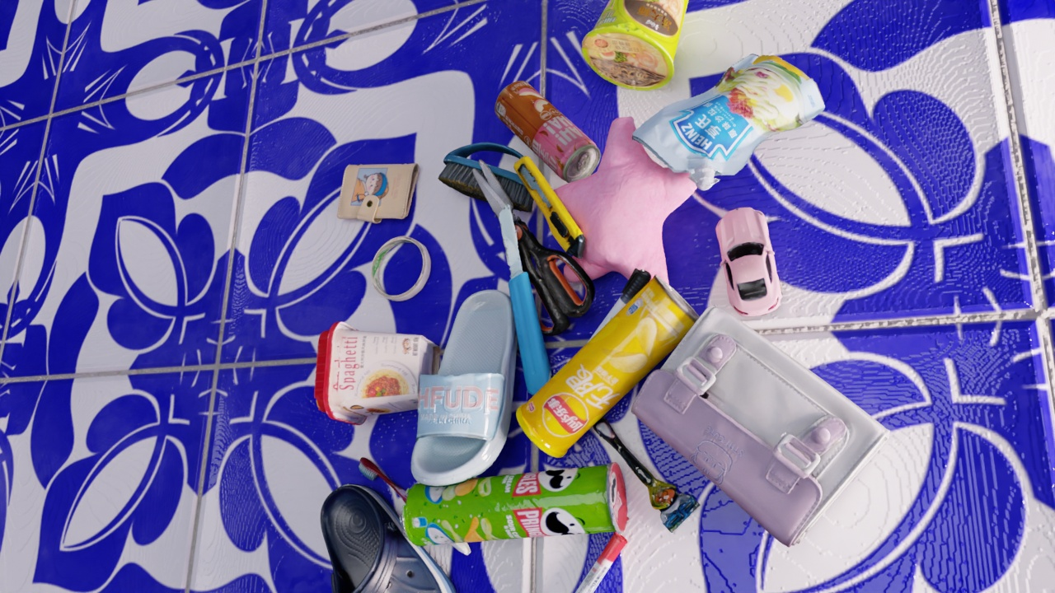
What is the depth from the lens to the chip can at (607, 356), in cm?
79.8
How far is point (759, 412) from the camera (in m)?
0.678
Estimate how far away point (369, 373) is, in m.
0.850
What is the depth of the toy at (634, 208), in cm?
84.0
